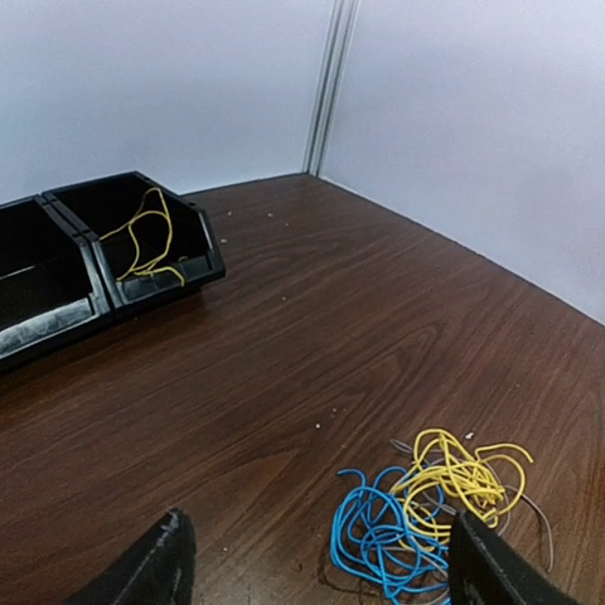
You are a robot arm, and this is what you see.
(1) Lining up with the blue coil at (388,536) — what's the left/right and up/down move for the gripper? Reply in plain English.
Solution: The horizontal and vertical correction to target the blue coil at (388,536) is 4.2 cm to the right and 13.1 cm down.
(2) Test item: indicate whether the yellow coil at (458,485) is located left or right of the gripper. Reply in plain English.
Solution: With respect to the fingers, the yellow coil at (458,485) is located on the right.
(3) Report fingertip-to-bin at (29,296) range. Reply in plain English.
Solution: The distance from the fingertips to the bin at (29,296) is 38.7 cm.
(4) how far forward must the claw go to be level with the yellow coil at (458,485)
Reply in plain English.
Solution: The gripper's remaining advance to be level with the yellow coil at (458,485) is 12.1 cm.
